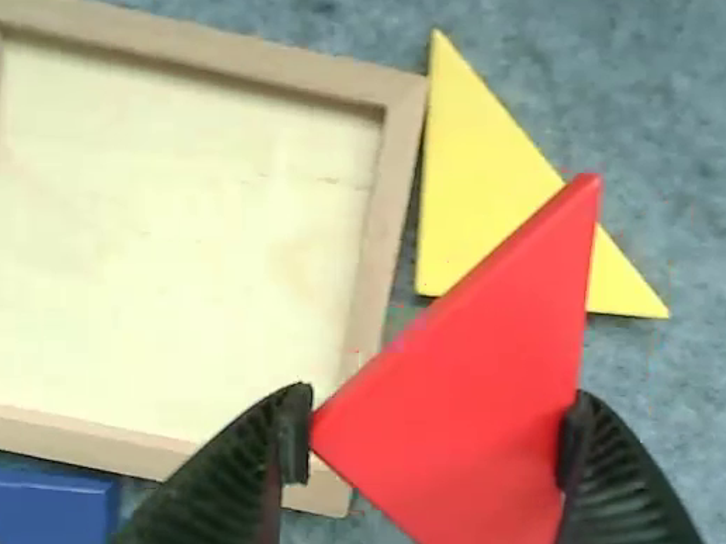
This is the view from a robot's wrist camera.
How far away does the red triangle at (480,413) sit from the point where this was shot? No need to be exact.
Its depth is about 12 centimetres.
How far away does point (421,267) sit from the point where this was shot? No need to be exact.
Its depth is about 17 centimetres.
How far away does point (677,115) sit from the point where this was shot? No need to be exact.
Its depth is about 17 centimetres.
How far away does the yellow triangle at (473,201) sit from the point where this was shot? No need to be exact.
Its depth is about 17 centimetres.
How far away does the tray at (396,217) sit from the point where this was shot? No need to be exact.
Its depth is about 17 centimetres.
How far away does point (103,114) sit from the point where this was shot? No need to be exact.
Its depth is about 17 centimetres.
